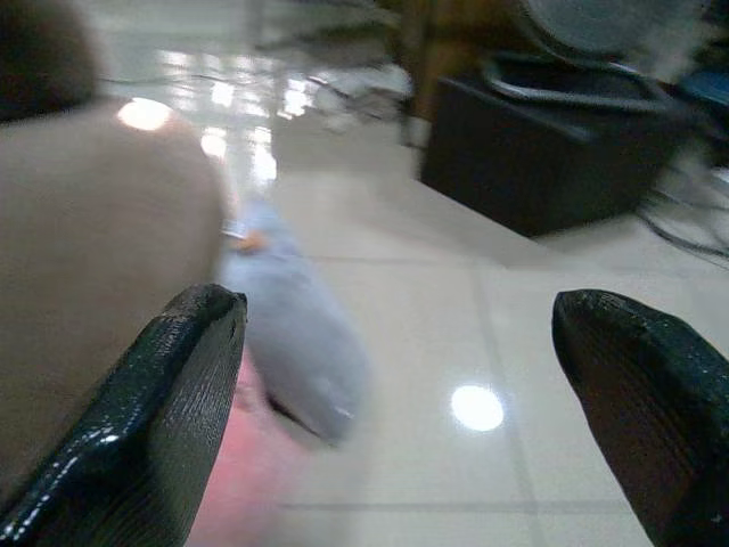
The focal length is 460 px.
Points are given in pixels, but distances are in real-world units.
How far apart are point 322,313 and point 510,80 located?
685 mm

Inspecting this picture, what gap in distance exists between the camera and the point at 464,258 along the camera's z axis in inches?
41.84

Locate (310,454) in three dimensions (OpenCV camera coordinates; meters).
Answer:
(-0.090, 0.304, 0.764)

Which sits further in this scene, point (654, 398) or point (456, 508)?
point (456, 508)

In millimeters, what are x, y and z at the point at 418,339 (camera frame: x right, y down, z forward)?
(106, 138, 919)

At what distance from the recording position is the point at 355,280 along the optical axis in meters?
0.995

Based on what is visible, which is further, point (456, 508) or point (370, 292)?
point (370, 292)

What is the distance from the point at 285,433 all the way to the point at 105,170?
46.6cm

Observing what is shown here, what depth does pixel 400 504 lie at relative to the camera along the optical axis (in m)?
0.732

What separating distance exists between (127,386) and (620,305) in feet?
0.272

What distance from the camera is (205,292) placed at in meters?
0.091

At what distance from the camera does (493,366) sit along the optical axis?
896 millimetres

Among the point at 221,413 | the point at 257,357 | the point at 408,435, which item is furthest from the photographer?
the point at 408,435

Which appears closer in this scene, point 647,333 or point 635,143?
point 647,333

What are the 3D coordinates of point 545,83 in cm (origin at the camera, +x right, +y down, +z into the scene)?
(39.2, -40.4, 100.8)

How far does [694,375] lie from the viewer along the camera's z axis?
0.064m

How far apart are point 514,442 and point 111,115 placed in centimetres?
86.4

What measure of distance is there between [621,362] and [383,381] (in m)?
0.803

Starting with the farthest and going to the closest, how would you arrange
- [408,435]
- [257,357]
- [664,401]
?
[408,435], [257,357], [664,401]

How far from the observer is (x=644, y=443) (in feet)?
0.237

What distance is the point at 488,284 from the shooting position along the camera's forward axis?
1016 mm

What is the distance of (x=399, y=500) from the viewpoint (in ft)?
2.409

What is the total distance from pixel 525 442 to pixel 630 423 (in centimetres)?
81.8
